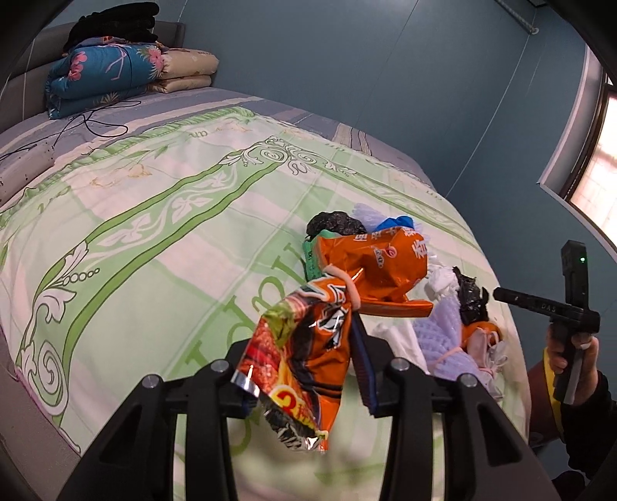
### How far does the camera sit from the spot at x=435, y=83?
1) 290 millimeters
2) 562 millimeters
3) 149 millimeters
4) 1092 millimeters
4

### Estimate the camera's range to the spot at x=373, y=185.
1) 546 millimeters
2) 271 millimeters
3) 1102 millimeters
1

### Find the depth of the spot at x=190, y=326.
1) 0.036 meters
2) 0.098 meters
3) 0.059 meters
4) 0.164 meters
4

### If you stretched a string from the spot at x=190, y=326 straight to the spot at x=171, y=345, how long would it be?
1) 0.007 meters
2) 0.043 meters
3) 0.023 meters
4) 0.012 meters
3

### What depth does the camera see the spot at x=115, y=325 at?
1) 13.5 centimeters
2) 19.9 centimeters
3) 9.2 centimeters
1

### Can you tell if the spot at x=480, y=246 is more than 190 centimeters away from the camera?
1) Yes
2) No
2

